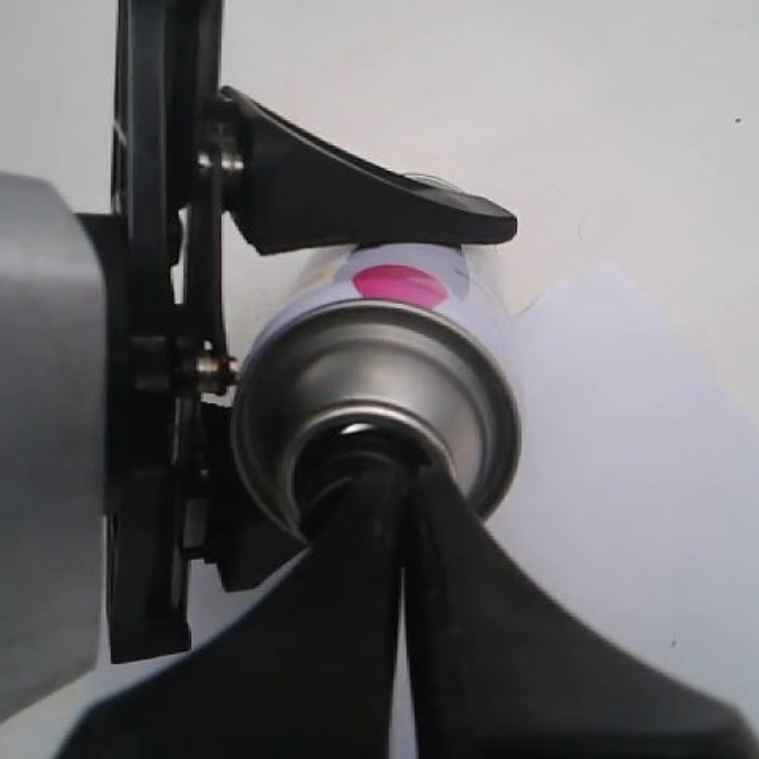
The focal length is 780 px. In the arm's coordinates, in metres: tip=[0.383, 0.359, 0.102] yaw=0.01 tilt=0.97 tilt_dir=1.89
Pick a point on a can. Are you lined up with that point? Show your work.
Can: at (381, 367)
Where the gripper would land, going straight down: (559, 681)
Offset right in the picture ≈ -0.005 m
Offset up in the picture ≈ 0.036 m
Picture right, in the arm's axes = (cos(yaw), sin(yaw)) = (cos(0.01), sin(0.01)) = (1.000, 0.010)
Picture up, in the arm's axes = (-sin(yaw), cos(yaw)) = (-0.010, 1.000)
Move = offset right * picture right + offset up * picture up = -0.005 * (1.000, 0.010) + 0.036 * (-0.010, 1.000) = (-0.005, 0.036) m
New position = tip + move = (0.383, 0.359) + (-0.005, 0.036) = (0.378, 0.395) m
Length of the move = sqrt((-0.005)^2 + 0.036^2) = 0.036 m
Lined up (within 0.02 m)? 0.036 >= 0.02, so no
